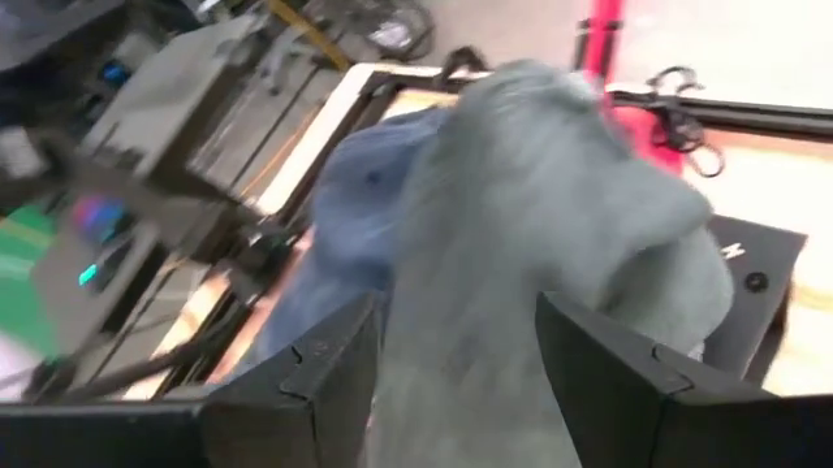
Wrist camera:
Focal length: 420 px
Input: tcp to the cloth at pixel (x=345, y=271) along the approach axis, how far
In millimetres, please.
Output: 163 mm
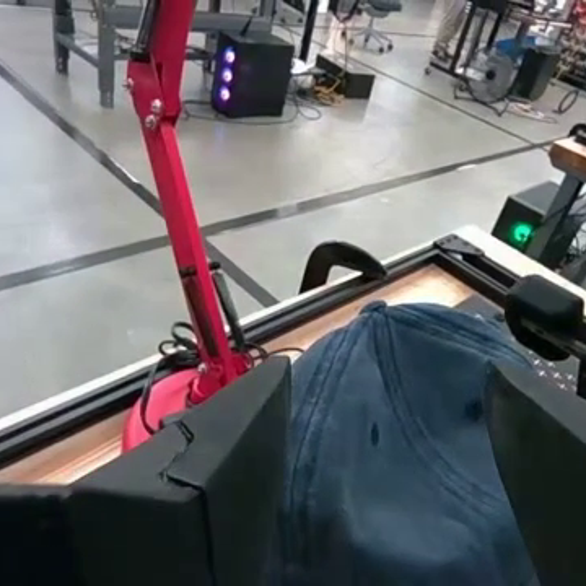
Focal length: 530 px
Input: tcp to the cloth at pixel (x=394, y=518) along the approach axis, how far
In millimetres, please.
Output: 53 mm
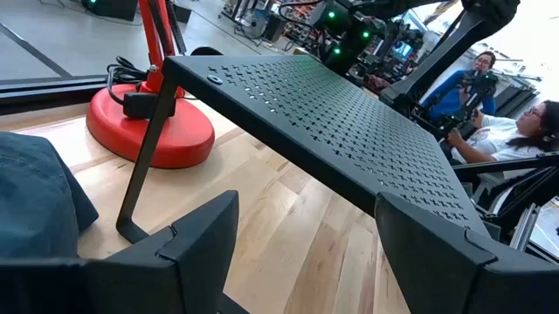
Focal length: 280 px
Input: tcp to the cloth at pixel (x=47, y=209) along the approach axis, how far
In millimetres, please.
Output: 56 mm
